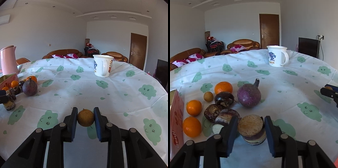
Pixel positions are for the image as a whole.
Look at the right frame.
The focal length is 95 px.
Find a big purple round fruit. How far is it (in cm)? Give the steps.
Location: (249, 95)
Endpoints: (247, 83), (250, 107)
Apparent size = sqrt((250 - 247)^2 + (107 - 83)^2) = 24 px
Physical size: about 4.9 cm
Depth = focal length * physical size / apparent size = 95 * 4.9 / 24 = 19.4 cm
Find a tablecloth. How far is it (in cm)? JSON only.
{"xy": [284, 88], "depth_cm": 25.7}
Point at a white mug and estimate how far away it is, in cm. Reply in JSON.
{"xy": [276, 55], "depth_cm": 38.6}
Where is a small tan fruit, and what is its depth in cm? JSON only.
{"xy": [208, 96], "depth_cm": 21.3}
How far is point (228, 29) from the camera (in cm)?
339.6
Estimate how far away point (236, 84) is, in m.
0.29
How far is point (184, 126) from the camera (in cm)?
12.4
